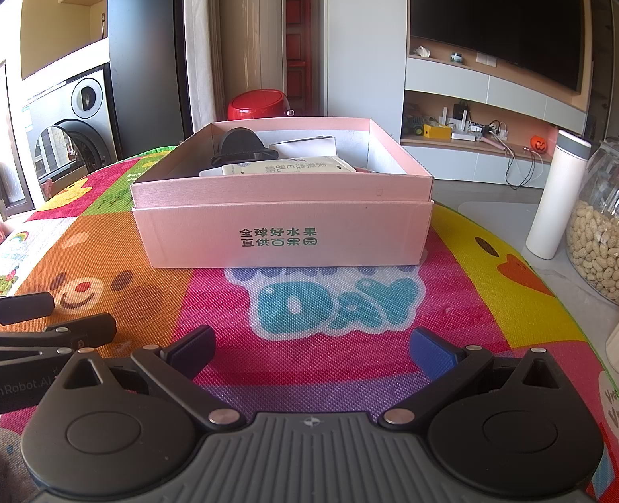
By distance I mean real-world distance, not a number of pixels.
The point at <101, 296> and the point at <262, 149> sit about 18.8 centimeters from each other.
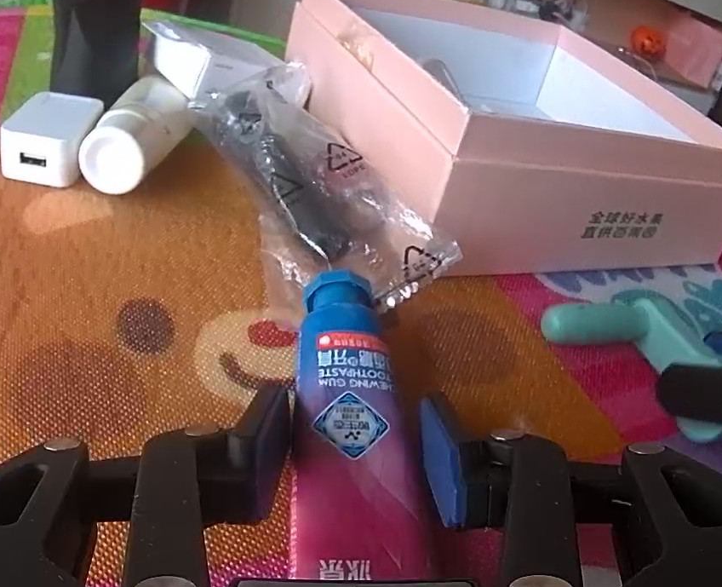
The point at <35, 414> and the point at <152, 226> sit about 9.6 centimeters from each other.
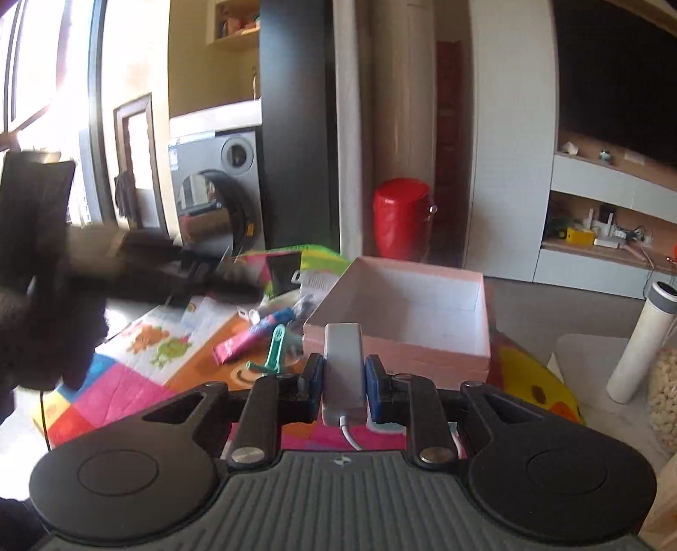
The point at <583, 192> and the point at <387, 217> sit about 116.3 centimeters from each other.
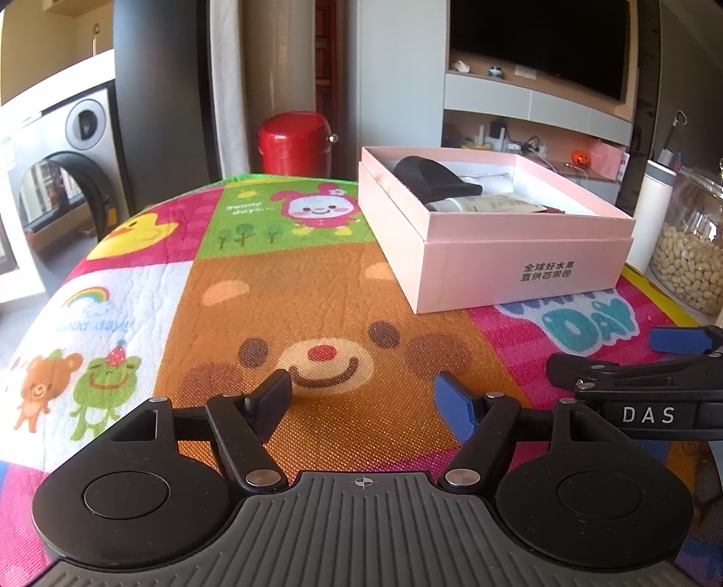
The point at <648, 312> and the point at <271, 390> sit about 29.9 centimeters from each other.
